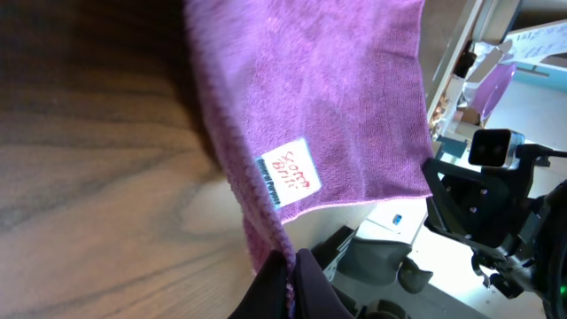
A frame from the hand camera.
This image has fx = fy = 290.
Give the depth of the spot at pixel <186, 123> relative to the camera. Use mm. 134 millimetres
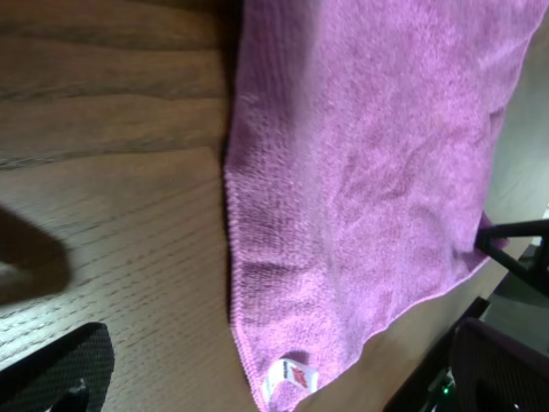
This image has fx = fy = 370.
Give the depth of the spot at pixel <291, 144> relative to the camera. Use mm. 126 millimetres
